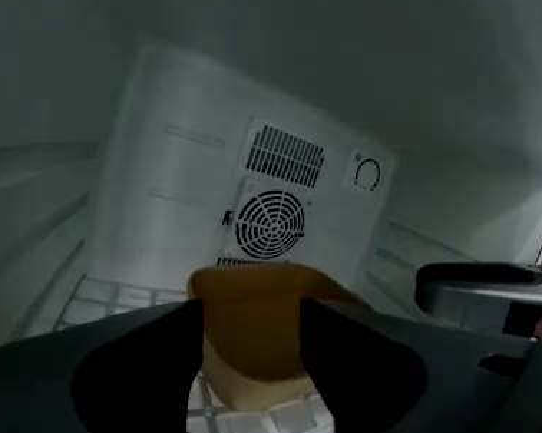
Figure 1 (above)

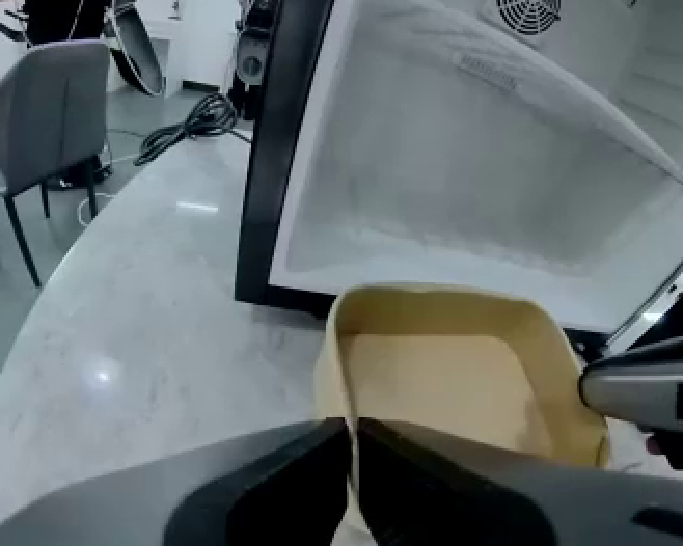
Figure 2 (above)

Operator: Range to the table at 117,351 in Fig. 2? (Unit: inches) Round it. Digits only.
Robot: 7
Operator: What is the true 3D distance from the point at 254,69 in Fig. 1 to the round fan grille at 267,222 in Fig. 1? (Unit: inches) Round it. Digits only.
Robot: 6
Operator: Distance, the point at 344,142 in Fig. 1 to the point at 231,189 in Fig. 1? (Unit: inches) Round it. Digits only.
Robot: 6
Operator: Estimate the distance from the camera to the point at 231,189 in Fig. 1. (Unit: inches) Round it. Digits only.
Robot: 8
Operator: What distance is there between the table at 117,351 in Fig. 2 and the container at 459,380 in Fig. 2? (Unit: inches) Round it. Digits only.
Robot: 9
